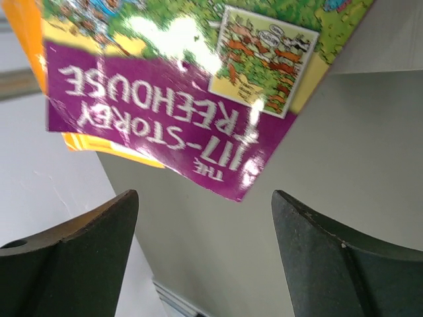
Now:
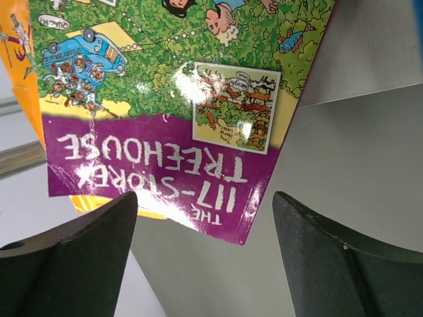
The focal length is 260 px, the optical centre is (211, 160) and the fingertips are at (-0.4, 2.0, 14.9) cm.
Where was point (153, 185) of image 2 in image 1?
[158, 133]
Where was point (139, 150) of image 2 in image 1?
[149, 95]
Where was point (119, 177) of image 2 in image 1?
[124, 120]
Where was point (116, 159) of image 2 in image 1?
[122, 101]
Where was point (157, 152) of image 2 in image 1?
[167, 100]
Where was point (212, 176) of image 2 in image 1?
[222, 132]
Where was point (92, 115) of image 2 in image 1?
[102, 49]
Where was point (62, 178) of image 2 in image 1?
[61, 114]
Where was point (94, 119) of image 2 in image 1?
[103, 55]
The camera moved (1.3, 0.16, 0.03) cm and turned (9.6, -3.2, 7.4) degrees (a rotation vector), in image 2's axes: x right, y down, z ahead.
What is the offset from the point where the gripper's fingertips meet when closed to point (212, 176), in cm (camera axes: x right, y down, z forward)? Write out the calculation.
Match in image 1: (222, 132)
Lens distortion: small
With the camera's turn undone = (222, 132) rotated by (-9.6, 3.2, -7.4) degrees = (236, 173)
Parallax in x = 236 − 212 = 24 px
Pixels from centre = 236 − 211 = 25 px
Depth = (focal length × move right − pixels from centre × move ahead) / parallax = (260 × 1.3 − 25 × 0.03) / 24 = (338 − 0.75) / 24 = 337.25 / 24 = 14.1 cm
Right of the camera = (x − centre x) × depth / focal length = (212 − 211) × 14.1 / 260 = 0.1 cm
Down from the camera = (y − centre y) × depth / focal length = (176 − 160) × 14.1 / 260 = 0.9 cm
From the fingertips = (right, down, depth) − fingertips = (0.1, 0.9, 14.1) − (-0.4, 2.0, 14.9) = (0.5, -1.1, -0.8) cm
Between the fingers? maybe
